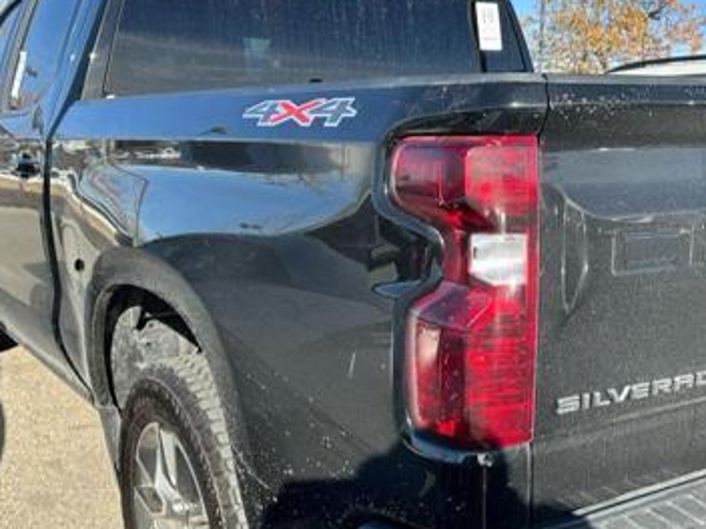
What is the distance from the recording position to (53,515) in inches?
152

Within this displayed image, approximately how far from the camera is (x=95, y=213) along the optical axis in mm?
2975

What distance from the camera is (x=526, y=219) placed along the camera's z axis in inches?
65.6

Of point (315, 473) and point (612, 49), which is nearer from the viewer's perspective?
point (315, 473)

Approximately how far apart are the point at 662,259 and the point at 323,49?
2170 mm

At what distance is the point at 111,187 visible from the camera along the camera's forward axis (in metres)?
2.87

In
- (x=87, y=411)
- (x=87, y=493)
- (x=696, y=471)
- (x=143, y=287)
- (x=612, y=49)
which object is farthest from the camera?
(x=612, y=49)

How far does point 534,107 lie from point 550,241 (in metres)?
0.24

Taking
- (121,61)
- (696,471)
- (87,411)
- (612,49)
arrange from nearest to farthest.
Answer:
(696,471)
(121,61)
(87,411)
(612,49)

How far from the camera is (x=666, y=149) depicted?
5.94ft

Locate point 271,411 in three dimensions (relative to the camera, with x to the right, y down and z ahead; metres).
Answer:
(-0.17, 0.32, 2.10)

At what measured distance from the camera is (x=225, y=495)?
226cm

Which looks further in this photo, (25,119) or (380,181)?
(25,119)

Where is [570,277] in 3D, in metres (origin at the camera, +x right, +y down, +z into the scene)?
(0.40, 0.02, 1.73)

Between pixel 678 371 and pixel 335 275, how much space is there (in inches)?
28.7

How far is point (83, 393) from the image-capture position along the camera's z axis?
11.6ft

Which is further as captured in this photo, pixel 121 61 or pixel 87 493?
pixel 87 493

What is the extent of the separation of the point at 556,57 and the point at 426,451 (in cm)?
2515

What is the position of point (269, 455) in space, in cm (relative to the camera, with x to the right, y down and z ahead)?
(-18, 42, 212)

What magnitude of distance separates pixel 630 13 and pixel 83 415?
23132mm

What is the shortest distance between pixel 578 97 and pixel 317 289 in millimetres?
629

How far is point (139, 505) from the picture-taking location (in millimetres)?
2860

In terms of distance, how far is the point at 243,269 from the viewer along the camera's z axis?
2164 mm
